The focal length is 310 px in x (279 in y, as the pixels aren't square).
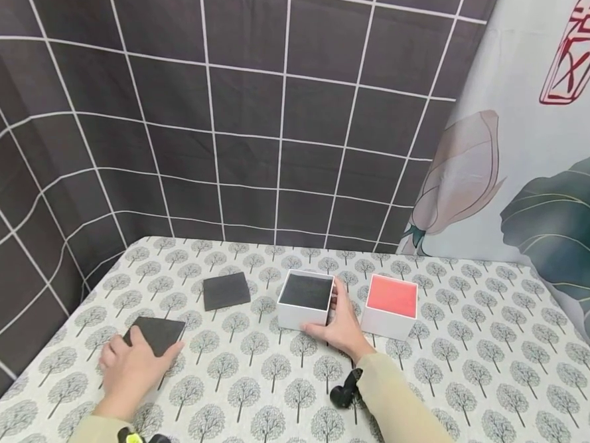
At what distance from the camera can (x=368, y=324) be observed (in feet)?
1.915

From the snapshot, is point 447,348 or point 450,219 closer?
point 447,348

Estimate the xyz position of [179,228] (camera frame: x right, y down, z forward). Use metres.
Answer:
(-0.271, 0.017, 0.775)

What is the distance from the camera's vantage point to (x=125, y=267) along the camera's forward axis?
0.711 meters

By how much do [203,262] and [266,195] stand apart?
0.730ft

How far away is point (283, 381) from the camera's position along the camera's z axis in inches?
20.48

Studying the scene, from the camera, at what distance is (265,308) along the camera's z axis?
63.8 cm

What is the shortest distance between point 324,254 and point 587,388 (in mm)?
563

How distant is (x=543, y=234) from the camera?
2.279 feet

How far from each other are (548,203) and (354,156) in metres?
0.465

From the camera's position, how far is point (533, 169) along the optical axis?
599 millimetres

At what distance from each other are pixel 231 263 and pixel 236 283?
0.067 meters

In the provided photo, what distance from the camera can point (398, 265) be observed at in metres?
0.735

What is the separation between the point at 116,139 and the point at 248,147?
244 mm

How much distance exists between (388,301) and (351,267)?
7.35 inches

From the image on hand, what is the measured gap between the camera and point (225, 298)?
2.142 ft

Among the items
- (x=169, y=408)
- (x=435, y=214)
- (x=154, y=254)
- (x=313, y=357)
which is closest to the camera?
(x=169, y=408)

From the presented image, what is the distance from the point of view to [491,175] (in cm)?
60.3

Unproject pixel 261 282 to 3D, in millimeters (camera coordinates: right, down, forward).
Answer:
(-72, 148, 692)

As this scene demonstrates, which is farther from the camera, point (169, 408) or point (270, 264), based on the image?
point (270, 264)

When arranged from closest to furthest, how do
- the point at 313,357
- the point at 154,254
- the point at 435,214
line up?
the point at 313,357, the point at 435,214, the point at 154,254

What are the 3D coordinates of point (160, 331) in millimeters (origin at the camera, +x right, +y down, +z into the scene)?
(-235, 215, 580)

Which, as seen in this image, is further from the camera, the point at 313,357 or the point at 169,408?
the point at 313,357
